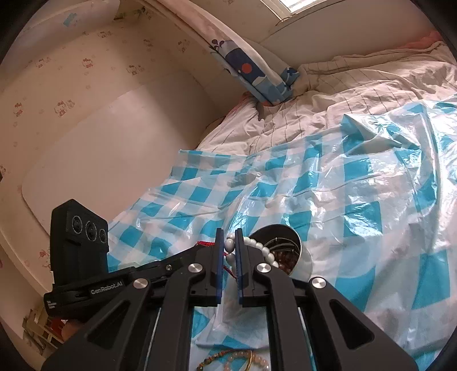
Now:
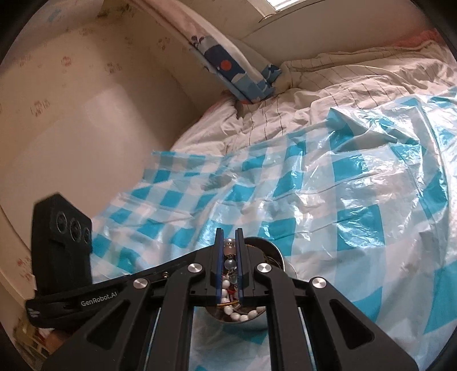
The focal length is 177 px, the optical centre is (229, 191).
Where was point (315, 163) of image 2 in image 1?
[329, 164]
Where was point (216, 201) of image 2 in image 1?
[243, 196]
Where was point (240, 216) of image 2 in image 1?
[264, 209]
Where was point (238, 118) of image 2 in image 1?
[259, 119]
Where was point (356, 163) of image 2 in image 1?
[363, 166]
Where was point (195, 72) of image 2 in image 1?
[216, 74]
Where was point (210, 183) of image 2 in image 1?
[235, 180]
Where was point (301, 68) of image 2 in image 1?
[318, 70]
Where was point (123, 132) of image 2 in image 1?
[148, 131]
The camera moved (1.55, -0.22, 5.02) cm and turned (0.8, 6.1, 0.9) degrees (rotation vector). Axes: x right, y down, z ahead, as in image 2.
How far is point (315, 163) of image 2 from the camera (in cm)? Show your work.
Same point in image 1: (329, 164)
Lens distortion: too large to triangulate
Depth ~ 28.9 cm
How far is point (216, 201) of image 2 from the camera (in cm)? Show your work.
Same point in image 1: (243, 196)
Lens distortion: small
With the camera's turn undone = (243, 196) rotated by (-0.8, -6.1, -0.9) degrees = (224, 198)
Parallax in x = 224 - 216 = 8 px, too small to triangulate
Depth ~ 36.5 cm
